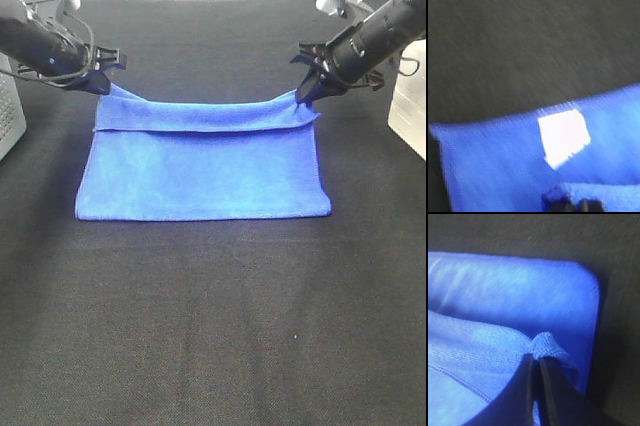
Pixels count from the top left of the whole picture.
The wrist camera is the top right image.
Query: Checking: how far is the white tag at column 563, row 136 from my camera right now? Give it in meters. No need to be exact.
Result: 0.24
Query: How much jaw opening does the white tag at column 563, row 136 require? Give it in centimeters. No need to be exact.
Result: 3
